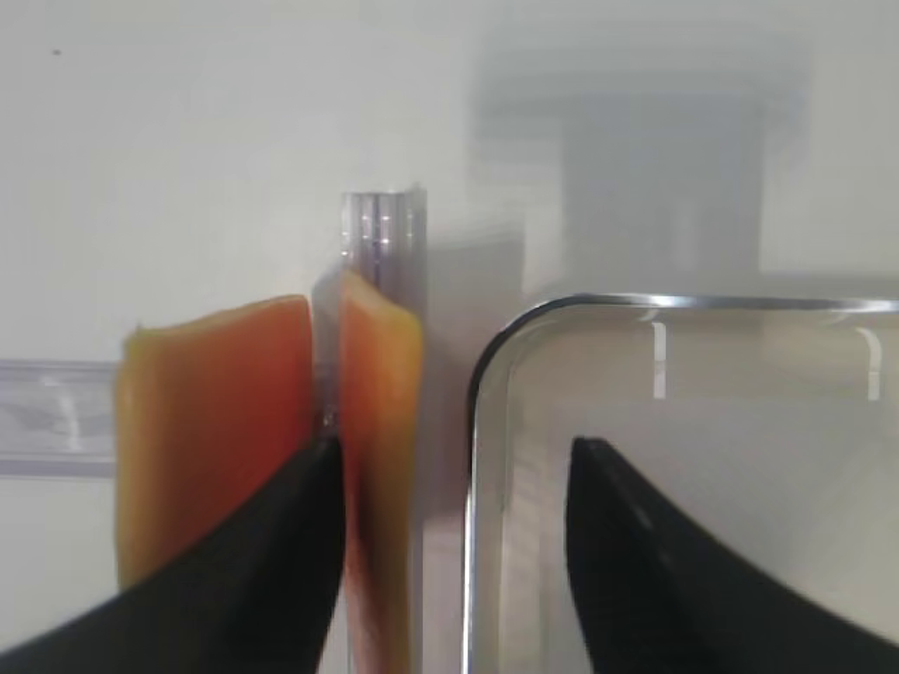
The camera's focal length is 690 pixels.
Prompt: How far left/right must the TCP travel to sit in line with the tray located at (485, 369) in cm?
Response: Around 0.9 centimeters to the right.

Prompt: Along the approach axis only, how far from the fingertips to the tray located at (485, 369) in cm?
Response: 6.9 centimeters more.

